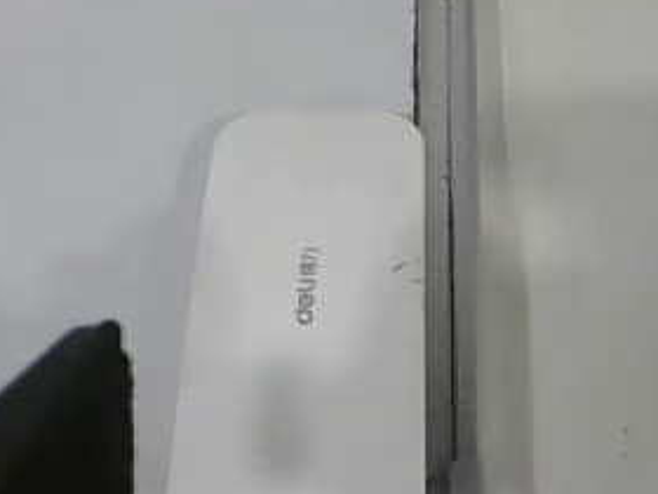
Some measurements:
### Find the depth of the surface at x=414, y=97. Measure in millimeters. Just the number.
372

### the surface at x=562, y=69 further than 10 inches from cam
Yes.

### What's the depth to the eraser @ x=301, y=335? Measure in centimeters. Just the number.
29.4

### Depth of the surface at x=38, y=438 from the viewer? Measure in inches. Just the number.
3.7

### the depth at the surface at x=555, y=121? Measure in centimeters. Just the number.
37.5

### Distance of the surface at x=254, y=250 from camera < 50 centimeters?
Yes.

